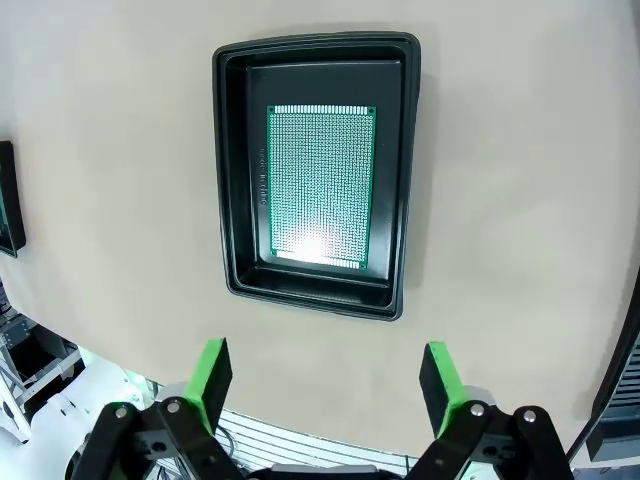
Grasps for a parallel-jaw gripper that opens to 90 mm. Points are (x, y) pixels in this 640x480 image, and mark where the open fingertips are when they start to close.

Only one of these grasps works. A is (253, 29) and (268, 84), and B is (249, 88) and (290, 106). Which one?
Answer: A

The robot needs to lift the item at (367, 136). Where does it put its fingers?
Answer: [[345, 176], [427, 182]]

